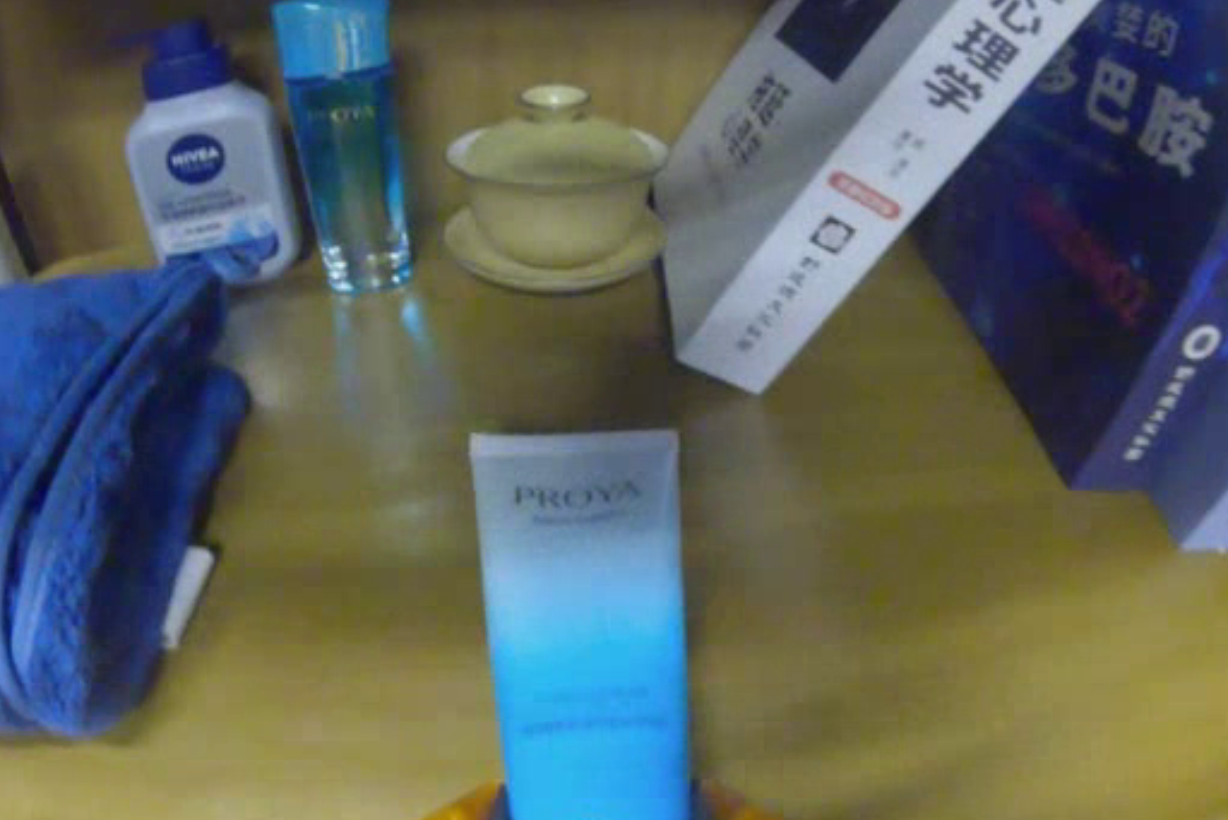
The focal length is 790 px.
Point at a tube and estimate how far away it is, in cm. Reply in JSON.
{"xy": [575, 491], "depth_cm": 13.5}
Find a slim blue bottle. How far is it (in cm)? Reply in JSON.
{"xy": [330, 22], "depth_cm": 19.9}
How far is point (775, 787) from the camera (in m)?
0.162
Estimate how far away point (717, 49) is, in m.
0.298
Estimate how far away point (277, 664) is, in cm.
18.1
